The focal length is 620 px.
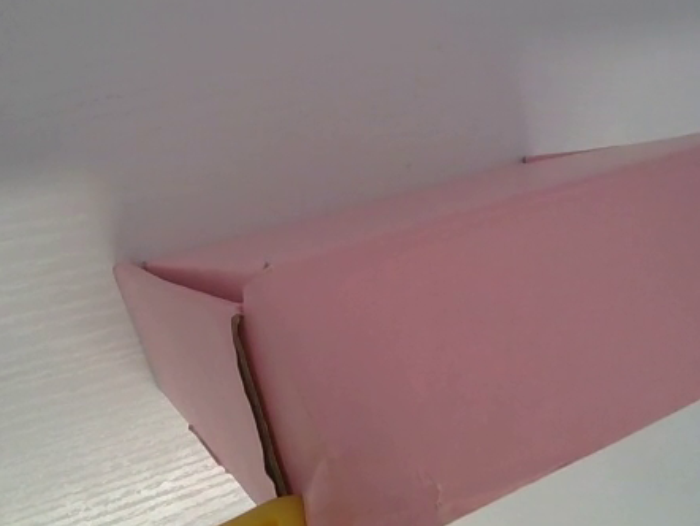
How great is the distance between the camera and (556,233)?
10.4cm

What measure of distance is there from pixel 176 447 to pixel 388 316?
0.401 feet

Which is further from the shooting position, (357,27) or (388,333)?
(357,27)

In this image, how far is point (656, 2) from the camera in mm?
259

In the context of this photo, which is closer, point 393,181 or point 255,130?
point 255,130

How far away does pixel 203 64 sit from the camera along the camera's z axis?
0.174 meters

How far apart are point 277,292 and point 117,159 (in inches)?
4.15

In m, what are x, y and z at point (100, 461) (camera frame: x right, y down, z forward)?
(-0.072, 0.058, 0.170)

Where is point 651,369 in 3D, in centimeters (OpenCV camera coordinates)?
(4.8, 1.7, 10.3)

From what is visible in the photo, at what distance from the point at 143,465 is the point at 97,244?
0.220 feet

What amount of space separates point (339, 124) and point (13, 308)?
0.109 m

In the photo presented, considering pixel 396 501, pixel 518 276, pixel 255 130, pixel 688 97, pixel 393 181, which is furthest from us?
pixel 688 97

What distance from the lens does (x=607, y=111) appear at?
0.253 metres

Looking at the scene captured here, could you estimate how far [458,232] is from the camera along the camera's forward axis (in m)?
0.095

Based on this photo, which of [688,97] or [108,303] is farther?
[688,97]

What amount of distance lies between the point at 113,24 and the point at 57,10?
0.014 m

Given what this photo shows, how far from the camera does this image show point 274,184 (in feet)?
0.617

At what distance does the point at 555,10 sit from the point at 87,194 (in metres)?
0.175

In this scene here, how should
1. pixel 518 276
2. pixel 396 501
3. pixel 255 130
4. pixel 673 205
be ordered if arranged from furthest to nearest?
pixel 255 130 → pixel 673 205 → pixel 518 276 → pixel 396 501

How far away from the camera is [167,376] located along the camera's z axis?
0.152 metres

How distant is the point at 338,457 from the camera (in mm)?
76

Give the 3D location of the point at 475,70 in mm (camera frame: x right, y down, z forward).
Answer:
(42, -65, 220)

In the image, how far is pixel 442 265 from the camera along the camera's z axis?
9.2cm
